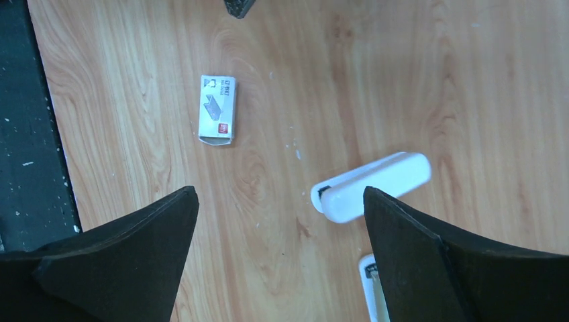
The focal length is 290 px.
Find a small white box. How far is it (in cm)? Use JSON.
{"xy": [216, 132], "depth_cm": 25.1}
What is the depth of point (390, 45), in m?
0.279
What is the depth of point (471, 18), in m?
0.284
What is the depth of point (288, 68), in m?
0.273
